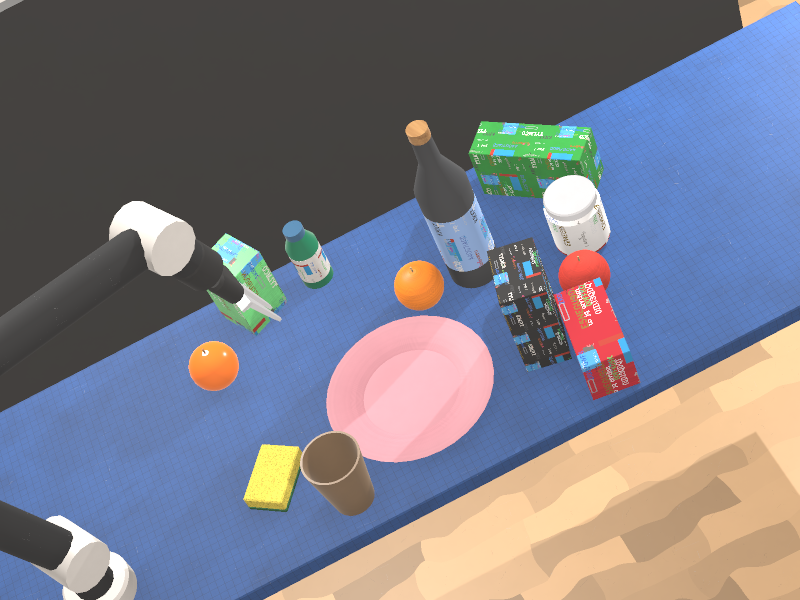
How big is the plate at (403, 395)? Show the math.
True size ≈ 22.3 cm
Opposite edges: (357, 441), (470, 329)
Size in the image = √((470 - 357)² + (441 - 329)²) = 159 px
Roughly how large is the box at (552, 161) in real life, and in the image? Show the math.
True size ≈ 19.2 cm
Opposite edges: (470, 157), (602, 164)
Size in the image = √((602 - 470)² + (164 - 157)²) = 132 px
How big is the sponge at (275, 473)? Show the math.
True size ≈ 9.2 cm
Opposite edges: (264, 509), (284, 446)
Size in the image = √((284 - 264)² + (509 - 446)²) = 66 px
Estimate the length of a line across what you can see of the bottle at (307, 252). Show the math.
True size ≈ 4.6 cm
Opposite edges: (292, 261), (320, 246)
Size in the image = √((320 - 292)² + (261 - 246)²) = 32 px
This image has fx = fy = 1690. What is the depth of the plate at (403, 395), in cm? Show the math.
Depth = focal length × true size / size in the image = 1690 × 22.3 / 159 = 237.0 cm
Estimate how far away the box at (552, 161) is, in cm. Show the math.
Depth = focal length × true size / size in the image = 1690 × 19.2 / 132 = 245.8 cm
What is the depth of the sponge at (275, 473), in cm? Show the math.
Depth = focal length × true size / size in the image = 1690 × 9.2 / 66 = 235.6 cm
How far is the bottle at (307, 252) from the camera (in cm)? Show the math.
Depth = focal length × true size / size in the image = 1690 × 4.6 / 32 = 242.9 cm
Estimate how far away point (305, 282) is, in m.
2.496
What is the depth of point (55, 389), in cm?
253.4
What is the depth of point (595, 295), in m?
2.245
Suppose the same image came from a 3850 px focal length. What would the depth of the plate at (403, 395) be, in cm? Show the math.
Depth = focal length × true size / size in the image = 3850 × 22.3 / 159 = 540.0 cm
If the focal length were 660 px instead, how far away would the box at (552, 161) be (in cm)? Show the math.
Depth = focal length × true size / size in the image = 660 × 19.2 / 132 = 96.0 cm
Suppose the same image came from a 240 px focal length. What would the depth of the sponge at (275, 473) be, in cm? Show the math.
Depth = focal length × true size / size in the image = 240 × 9.2 / 66 = 33.5 cm
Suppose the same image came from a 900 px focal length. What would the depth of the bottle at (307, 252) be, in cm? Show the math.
Depth = focal length × true size / size in the image = 900 × 4.6 / 32 = 129.4 cm
